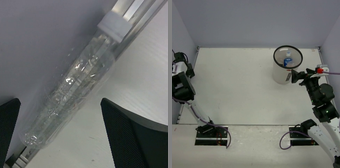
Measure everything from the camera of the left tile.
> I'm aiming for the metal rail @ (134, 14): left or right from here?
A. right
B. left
A
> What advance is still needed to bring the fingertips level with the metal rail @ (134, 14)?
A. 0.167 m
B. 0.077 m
B
